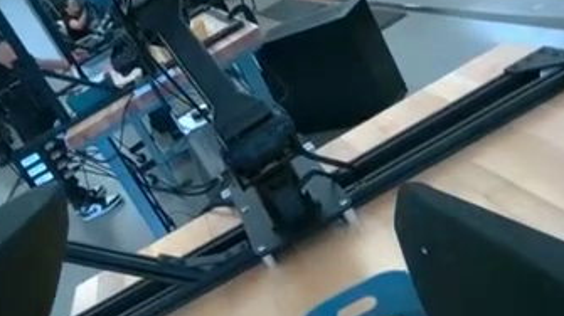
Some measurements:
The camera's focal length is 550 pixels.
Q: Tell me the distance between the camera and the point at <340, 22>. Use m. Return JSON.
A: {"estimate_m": 2.41}
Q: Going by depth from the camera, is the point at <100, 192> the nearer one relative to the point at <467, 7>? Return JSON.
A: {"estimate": true}
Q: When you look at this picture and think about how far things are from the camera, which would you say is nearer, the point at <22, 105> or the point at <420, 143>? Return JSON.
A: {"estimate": "point at <420, 143>"}
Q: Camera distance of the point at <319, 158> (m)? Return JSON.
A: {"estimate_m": 0.67}
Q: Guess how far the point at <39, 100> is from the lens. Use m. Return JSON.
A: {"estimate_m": 1.88}
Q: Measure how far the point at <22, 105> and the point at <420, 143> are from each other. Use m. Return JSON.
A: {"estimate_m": 1.64}
